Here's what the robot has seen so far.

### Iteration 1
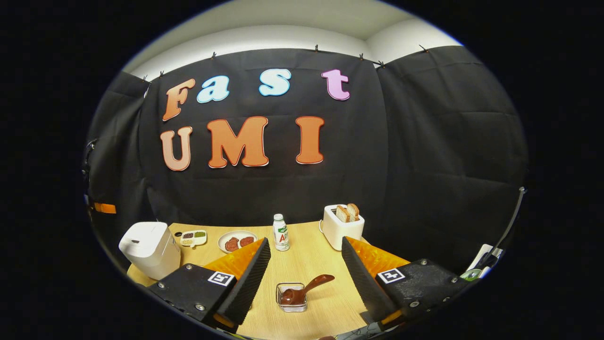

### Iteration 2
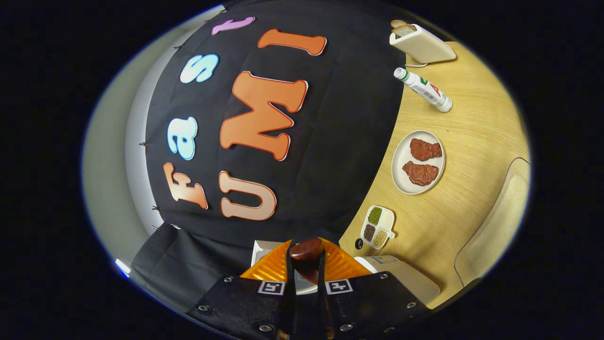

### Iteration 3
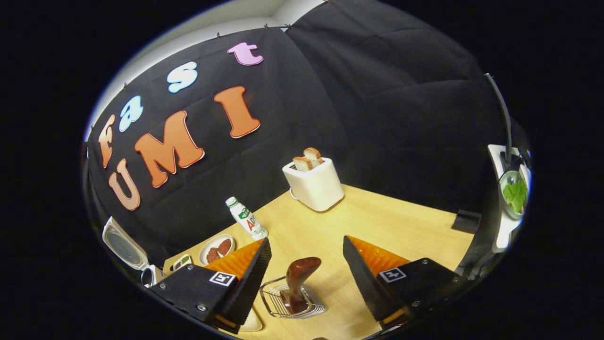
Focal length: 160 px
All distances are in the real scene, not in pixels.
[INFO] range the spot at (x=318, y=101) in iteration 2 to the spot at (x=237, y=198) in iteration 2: 620 mm.
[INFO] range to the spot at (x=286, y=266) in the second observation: 79 mm.
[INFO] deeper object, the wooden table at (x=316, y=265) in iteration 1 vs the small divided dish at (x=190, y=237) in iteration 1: The small divided dish.
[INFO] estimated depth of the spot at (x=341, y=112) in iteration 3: 840 mm.
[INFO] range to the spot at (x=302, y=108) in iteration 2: 541 mm.
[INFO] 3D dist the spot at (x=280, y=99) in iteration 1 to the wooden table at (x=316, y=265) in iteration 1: 939 mm.
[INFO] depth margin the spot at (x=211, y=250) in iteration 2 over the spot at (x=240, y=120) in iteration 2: 127 mm.
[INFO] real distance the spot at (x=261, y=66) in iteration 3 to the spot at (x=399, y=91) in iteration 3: 767 mm.
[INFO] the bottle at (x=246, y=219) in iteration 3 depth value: 414 mm.
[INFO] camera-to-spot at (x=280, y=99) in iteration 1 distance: 779 mm.
